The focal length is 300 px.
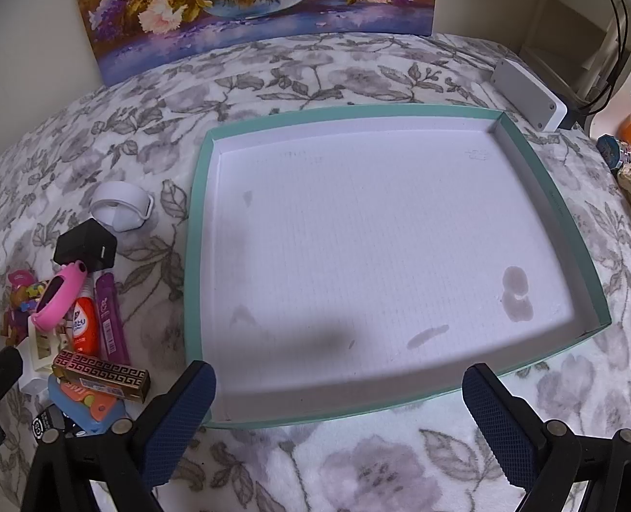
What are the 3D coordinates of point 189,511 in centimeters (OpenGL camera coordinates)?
(-8.9, -16.6, -13.0)

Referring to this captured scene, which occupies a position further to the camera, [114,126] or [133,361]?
[114,126]

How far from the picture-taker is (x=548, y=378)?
153mm

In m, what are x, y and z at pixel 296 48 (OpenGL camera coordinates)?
(-0.033, 0.303, -0.358)

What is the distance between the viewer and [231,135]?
0.242 m

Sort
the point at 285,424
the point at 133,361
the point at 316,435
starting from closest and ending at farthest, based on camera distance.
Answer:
the point at 285,424 < the point at 316,435 < the point at 133,361

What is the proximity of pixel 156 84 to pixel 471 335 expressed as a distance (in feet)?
1.662

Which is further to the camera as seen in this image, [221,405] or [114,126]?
[114,126]

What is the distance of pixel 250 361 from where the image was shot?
0.176 metres

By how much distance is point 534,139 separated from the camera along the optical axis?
0.262m

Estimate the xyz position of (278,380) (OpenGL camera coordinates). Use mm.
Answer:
(-24, -75, -170)

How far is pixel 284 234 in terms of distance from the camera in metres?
0.214

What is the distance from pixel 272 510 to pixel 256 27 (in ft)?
1.889

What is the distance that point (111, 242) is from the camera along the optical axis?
0.722 feet

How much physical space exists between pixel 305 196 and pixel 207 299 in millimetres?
106

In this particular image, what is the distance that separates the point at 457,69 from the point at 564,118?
16.4 cm

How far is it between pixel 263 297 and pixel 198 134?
0.647ft

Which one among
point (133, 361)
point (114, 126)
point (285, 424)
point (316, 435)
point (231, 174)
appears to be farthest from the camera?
point (114, 126)

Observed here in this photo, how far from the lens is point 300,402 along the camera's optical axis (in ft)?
0.533

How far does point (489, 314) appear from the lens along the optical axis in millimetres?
177

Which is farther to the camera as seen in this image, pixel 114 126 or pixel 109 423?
pixel 114 126

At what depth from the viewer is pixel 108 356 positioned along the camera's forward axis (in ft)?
0.571

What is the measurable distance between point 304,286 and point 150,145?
0.246 meters
